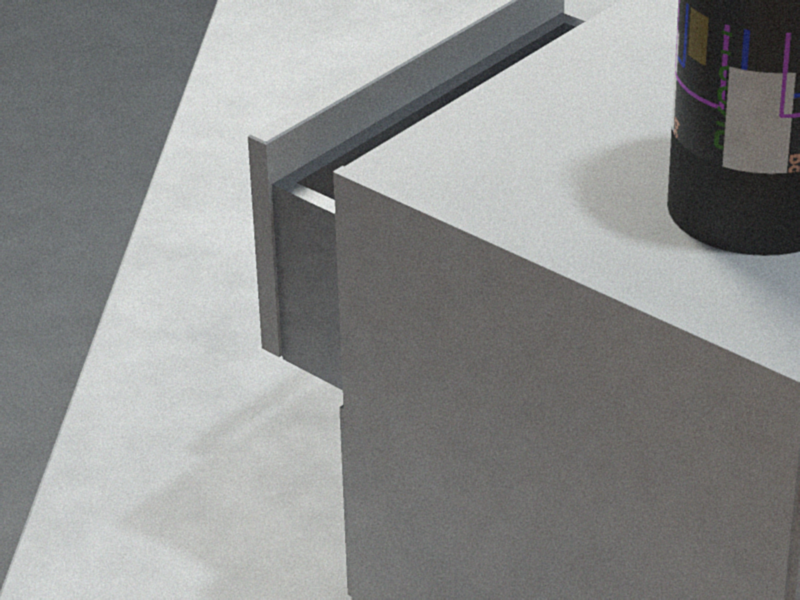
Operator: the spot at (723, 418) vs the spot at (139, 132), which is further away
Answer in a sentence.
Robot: It's the spot at (139, 132).
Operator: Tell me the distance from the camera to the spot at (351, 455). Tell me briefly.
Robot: About 109.1 cm.
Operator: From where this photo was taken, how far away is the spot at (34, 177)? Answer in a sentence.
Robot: That's 313.2 cm.
